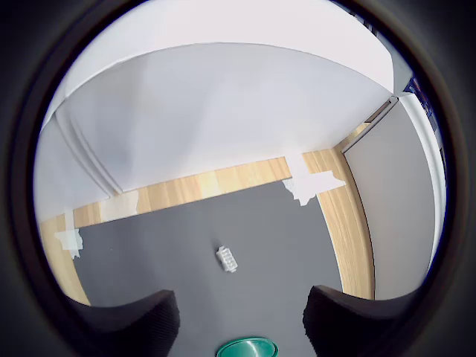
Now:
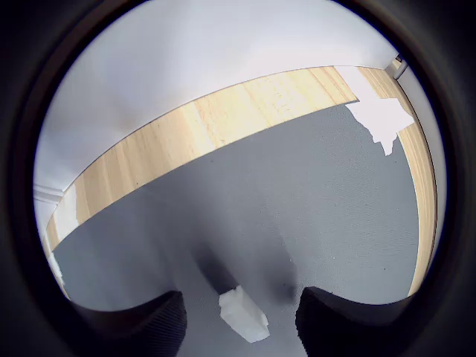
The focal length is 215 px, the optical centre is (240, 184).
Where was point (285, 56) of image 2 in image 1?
[257, 156]
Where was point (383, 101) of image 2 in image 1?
[314, 175]
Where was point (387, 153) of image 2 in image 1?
[302, 205]
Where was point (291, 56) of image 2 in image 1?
[260, 156]
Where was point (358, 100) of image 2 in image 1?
[291, 177]
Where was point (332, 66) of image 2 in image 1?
[283, 157]
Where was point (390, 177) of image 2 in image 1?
[302, 216]
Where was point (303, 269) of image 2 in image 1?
[250, 246]
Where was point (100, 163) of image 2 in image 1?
[162, 185]
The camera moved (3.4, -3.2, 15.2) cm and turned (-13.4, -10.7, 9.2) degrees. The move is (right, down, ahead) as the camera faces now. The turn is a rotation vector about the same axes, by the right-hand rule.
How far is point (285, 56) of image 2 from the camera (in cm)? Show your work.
In image 1: (257, 156)
Lens distortion: too large to triangulate
Depth by eye: about 9.0 cm
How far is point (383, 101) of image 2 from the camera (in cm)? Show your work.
In image 1: (314, 175)
Lens distortion: too large to triangulate
Depth by eye: about 11.0 cm
